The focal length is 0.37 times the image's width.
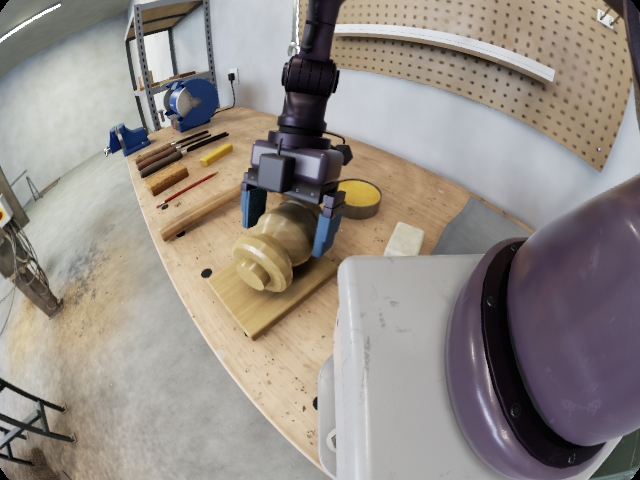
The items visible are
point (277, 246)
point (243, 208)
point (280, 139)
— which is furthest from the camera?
point (243, 208)

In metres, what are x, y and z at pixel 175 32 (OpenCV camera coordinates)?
(-1.161, -1.668, 1.119)

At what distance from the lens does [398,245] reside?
332 mm

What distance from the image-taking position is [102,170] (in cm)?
269.1

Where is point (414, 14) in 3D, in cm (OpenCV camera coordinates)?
(21.0, -50.2, 32.5)

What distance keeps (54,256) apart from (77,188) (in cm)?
181.6

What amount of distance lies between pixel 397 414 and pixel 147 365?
4.691ft

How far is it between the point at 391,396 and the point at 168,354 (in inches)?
53.64

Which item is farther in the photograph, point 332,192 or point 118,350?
point 118,350

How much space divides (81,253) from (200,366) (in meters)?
1.809

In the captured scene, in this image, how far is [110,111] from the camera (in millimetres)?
3246

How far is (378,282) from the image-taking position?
111mm

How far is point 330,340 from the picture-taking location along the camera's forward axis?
0.261 metres

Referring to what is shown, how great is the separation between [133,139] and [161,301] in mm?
972

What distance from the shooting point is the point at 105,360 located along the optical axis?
871mm

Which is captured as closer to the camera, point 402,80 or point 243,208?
point 243,208

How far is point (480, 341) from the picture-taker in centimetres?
6.4

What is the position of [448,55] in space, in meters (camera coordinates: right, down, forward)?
(0.274, -0.394, 0.344)

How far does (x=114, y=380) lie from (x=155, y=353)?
0.353 metres

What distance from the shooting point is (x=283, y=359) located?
0.243 metres

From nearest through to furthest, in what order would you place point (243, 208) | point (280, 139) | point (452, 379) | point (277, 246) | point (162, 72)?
point (452, 379)
point (280, 139)
point (277, 246)
point (243, 208)
point (162, 72)

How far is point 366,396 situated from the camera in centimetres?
7.4

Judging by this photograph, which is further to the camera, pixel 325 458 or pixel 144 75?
pixel 144 75
